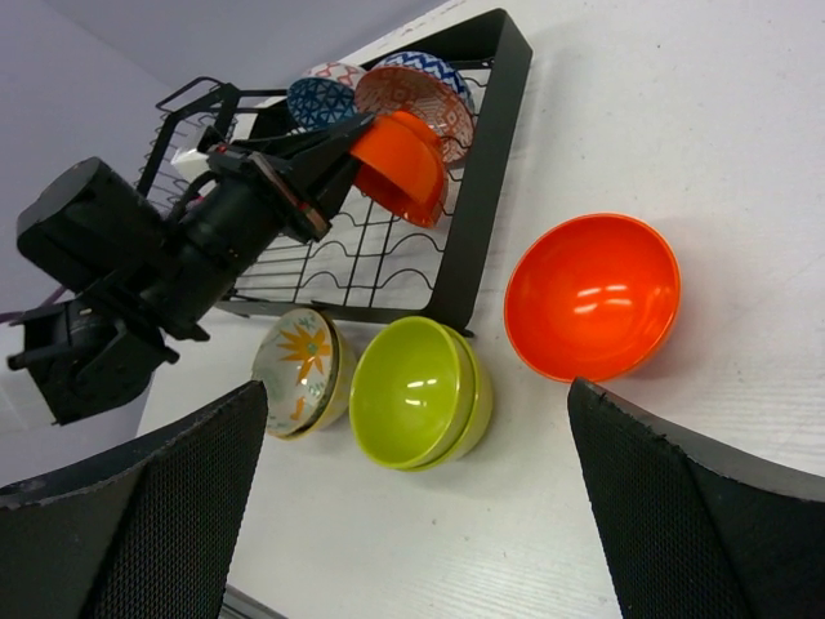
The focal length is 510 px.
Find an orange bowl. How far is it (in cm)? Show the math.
Pixel: (591, 299)
Endpoints: (505, 297), (679, 297)
Size in the image = 679 - 505 = 174 px
Physical size ≈ 11.2 cm
Depth = focal length · physical size / size in the image = 510 · 11.2 / 174 = 32.8 cm
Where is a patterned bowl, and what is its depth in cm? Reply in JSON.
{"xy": [297, 360], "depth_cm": 52.2}
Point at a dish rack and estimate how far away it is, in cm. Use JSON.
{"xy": [379, 270], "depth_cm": 50.5}
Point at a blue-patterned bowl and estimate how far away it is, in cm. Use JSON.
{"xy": [417, 61], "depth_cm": 42.0}
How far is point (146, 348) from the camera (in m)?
0.338
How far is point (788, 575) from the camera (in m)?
0.061
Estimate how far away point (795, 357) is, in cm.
28.4
